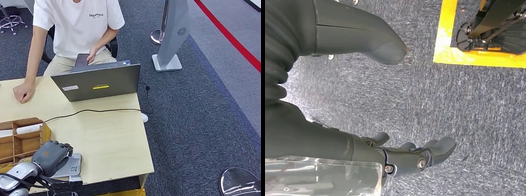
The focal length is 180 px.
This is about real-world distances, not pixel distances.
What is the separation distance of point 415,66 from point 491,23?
0.388 m

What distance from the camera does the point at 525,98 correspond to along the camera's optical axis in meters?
0.502

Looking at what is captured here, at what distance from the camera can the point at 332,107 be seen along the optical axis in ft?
3.652

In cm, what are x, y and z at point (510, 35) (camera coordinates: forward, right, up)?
(51.6, 35.2, 19.3)

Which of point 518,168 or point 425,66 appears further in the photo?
point 425,66

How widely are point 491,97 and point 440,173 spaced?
1.126ft

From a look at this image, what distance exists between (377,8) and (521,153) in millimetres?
875

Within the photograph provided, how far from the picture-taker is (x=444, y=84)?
26.11 inches

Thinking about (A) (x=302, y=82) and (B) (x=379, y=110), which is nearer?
(B) (x=379, y=110)

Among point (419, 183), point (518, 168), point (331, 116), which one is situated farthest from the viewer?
point (331, 116)

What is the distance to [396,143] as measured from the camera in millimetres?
800

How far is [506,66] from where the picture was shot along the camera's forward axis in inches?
21.20

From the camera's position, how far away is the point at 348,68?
102.3 centimetres

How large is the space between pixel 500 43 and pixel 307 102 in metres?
1.255

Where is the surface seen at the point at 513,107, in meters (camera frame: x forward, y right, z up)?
(0.521, 0.368, -0.030)

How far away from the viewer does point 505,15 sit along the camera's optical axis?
332mm

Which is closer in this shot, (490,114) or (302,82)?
(490,114)

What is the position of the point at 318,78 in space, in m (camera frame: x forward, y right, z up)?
(1.231, -0.523, 0.132)

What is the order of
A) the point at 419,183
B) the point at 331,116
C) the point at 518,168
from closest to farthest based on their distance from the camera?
the point at 518,168
the point at 419,183
the point at 331,116

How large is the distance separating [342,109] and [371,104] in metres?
0.249

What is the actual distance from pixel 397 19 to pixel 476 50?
16.07 inches

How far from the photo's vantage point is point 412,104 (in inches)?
29.49

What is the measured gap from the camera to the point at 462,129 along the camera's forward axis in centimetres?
61.4
